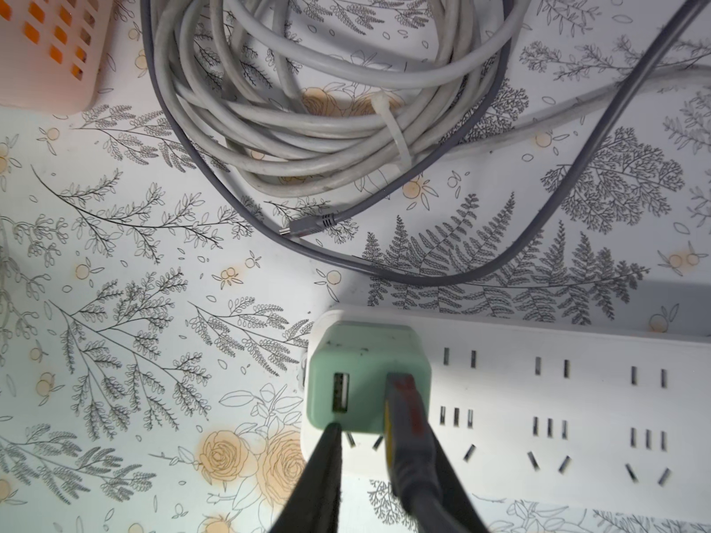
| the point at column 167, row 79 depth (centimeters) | 17.7 |
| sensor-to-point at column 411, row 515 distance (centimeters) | 6.1 |
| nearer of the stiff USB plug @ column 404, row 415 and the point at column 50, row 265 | stiff USB plug @ column 404, row 415 |
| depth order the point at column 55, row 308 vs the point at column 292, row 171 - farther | point at column 55, row 308 |
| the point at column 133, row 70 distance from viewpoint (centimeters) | 20.8 |
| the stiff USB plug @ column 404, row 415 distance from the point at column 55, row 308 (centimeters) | 23.6 |
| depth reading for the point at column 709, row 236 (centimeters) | 15.4 |
